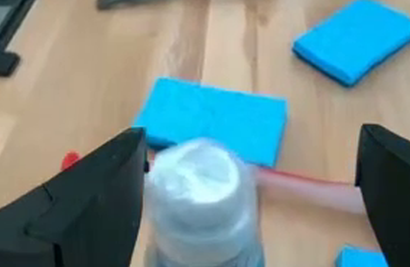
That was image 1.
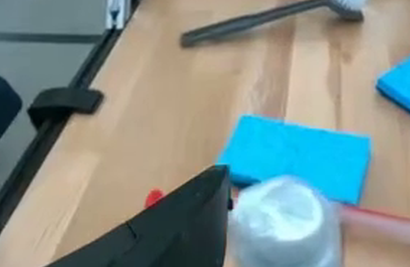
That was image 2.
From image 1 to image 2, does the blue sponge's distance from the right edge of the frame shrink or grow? shrink
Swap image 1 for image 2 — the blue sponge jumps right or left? right
